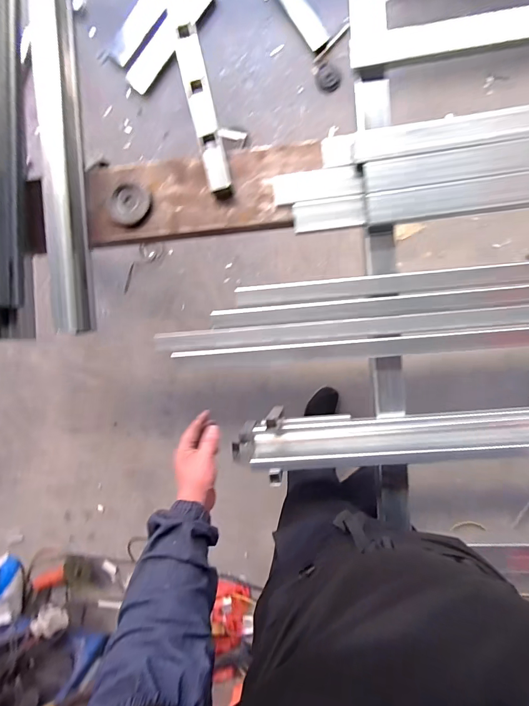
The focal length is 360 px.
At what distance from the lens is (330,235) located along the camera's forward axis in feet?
4.467

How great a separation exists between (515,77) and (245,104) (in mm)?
1018

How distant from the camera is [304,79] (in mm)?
1440

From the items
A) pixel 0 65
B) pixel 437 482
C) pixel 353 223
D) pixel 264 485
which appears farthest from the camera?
pixel 264 485

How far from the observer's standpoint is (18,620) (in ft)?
4.762

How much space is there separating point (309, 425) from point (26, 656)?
4.721 ft

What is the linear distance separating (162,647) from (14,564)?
1.560 m

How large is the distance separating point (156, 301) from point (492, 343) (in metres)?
1.322

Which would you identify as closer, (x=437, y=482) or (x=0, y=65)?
(x=0, y=65)

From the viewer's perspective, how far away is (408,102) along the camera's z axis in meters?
1.419

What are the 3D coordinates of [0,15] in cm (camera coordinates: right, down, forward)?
(-54.1, -69.1, 73.3)

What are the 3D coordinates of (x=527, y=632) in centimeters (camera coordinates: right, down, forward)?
(21.9, 23.2, 29.7)

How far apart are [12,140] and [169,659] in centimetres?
89.3

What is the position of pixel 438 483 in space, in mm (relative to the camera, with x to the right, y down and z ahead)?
(640, 479, 1317)

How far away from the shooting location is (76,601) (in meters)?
1.473

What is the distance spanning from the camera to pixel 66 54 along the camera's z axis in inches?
29.40

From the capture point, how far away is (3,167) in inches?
26.69

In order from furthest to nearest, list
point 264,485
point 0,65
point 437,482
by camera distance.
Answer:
point 264,485 → point 437,482 → point 0,65

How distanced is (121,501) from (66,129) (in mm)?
1314

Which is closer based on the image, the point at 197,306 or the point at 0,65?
the point at 0,65

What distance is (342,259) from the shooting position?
1.392 meters

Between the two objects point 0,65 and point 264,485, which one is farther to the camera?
point 264,485

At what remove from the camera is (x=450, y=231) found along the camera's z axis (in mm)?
1329
